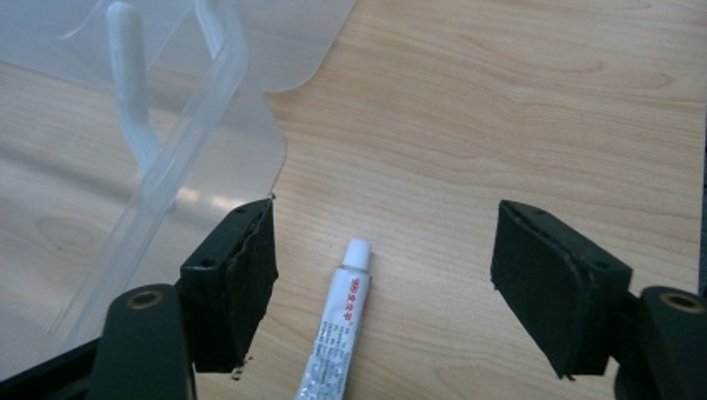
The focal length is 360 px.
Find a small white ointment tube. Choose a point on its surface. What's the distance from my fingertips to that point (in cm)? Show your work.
Where the fingertips would meet: pixel (381, 220), depth ≈ 11.2 cm
Small white ointment tube: pixel (320, 370), depth ≈ 18.2 cm
Forward = object depth - fingertip depth = 18.2 - 11.2 = 7.0 cm
Right of the fingertips ≈ -2.5 cm
Down from the fingertips ≈ 8.0 cm
Distance = sqrt(forward^2 + right^2 + down^2) = sqrt(7.0^2 + (-2.5)^2 + 8.0^2) = 10.9 cm
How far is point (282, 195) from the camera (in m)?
0.235
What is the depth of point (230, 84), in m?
0.156
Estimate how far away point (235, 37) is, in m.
0.154
